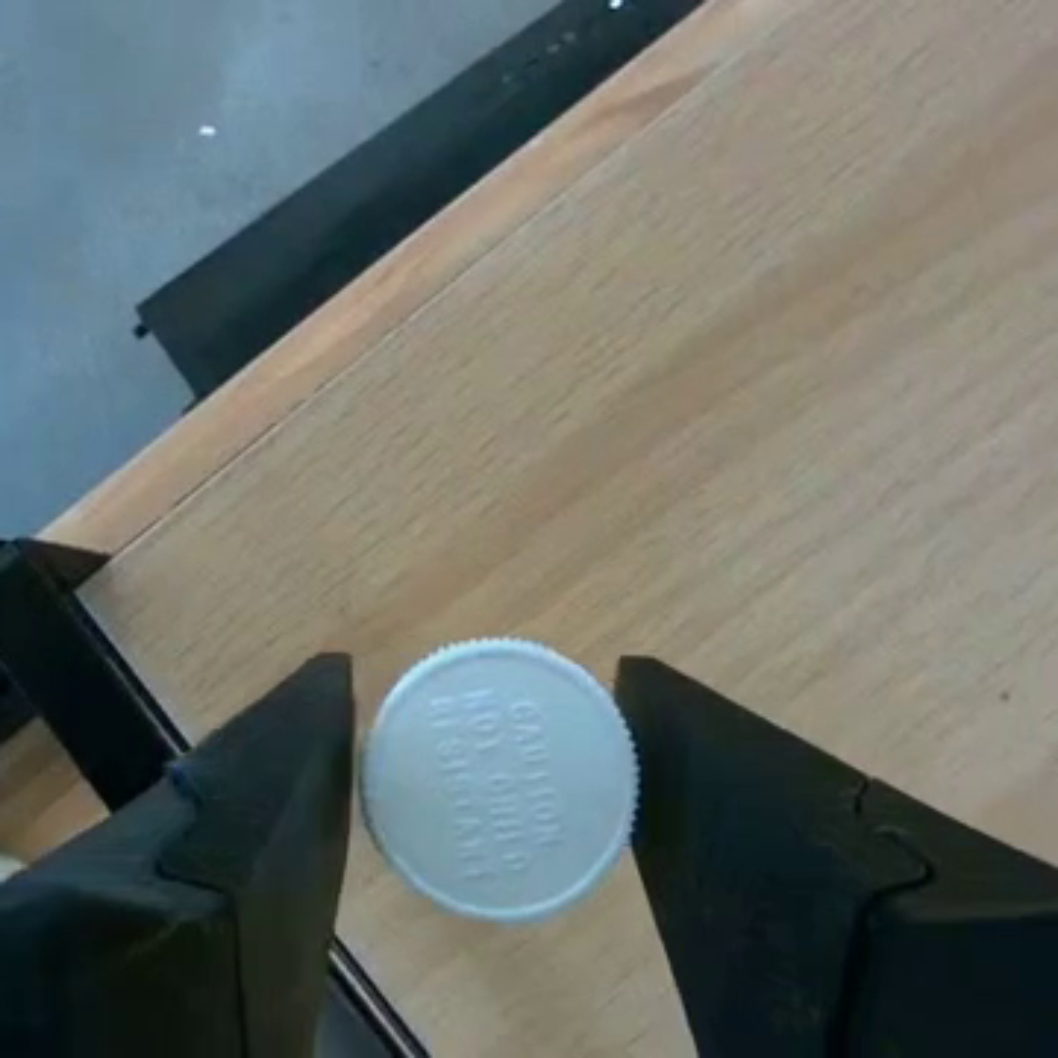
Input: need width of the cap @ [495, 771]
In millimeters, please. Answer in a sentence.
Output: The real-world width of the cap @ [495, 771] is close to 26 mm.
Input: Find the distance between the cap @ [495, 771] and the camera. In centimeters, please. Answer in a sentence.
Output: The estimated depth of the cap @ [495, 771] from the camera is 8.9 cm.
